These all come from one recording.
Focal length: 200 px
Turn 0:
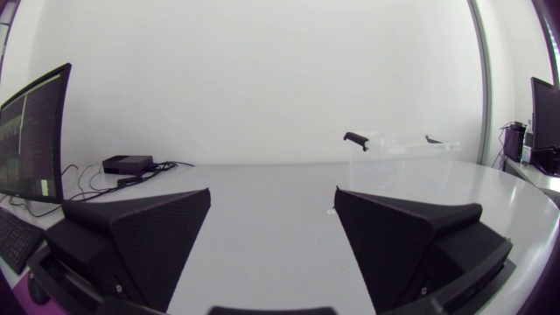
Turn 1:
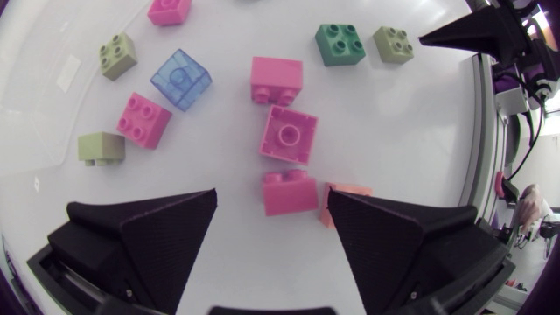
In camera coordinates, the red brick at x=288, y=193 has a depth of 10.8 cm.
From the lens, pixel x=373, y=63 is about 15.6 cm away.
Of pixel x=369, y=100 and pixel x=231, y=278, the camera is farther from pixel x=369, y=100.
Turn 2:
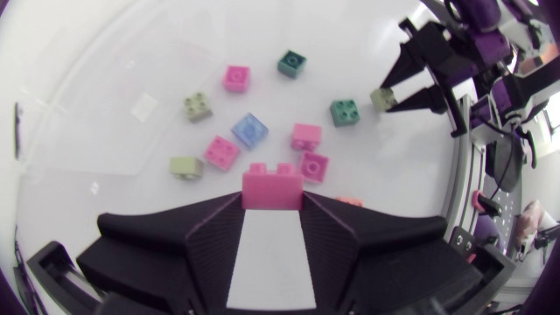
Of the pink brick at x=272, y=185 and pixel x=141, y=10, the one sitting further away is pixel x=141, y=10.
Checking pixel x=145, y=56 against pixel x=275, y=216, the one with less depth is pixel x=275, y=216.
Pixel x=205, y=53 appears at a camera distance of 29.0 cm.
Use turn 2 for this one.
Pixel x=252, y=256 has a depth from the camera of 20.5 cm.
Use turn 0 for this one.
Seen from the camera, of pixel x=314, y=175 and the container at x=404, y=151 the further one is pixel x=314, y=175.
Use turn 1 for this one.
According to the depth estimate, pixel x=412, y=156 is 15.4 cm from the camera.
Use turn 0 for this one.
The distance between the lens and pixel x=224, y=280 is 24.5 cm.
